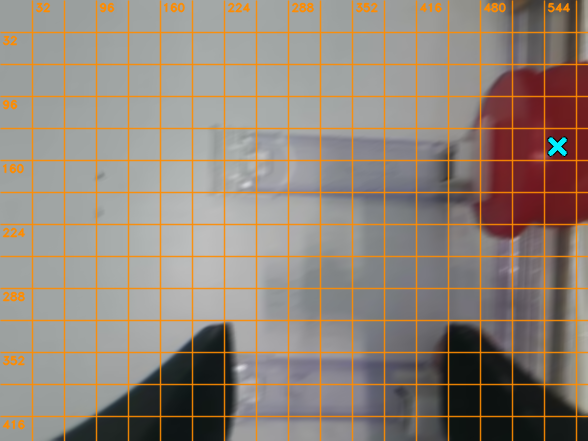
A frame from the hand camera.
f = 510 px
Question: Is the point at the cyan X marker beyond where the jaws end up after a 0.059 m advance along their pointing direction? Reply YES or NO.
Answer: YES

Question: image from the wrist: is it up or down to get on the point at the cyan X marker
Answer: up

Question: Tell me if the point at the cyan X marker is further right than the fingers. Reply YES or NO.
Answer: YES

